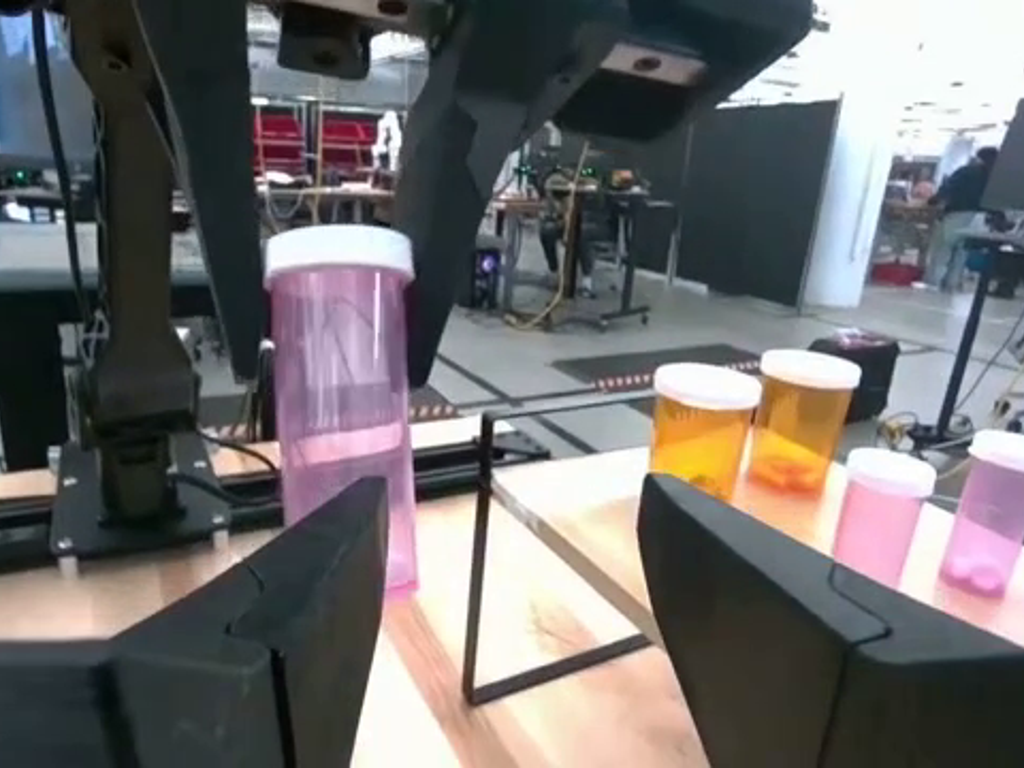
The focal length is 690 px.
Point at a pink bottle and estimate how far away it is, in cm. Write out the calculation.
Position in the image: (340, 265)
Edges: (275, 411), (405, 410)
Span in pixels = sqrt((405 - 275)^2 + (411 - 410)^2) = 130 px
Actual span: about 2.3 cm
Depth = focal length * actual span / span in pixels = 690 * 2.3 / 130 = 12.2 cm
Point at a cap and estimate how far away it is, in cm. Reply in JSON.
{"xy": [809, 370], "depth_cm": 33.6}
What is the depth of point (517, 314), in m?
4.83
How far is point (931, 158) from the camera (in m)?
4.80
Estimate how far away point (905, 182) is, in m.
4.97
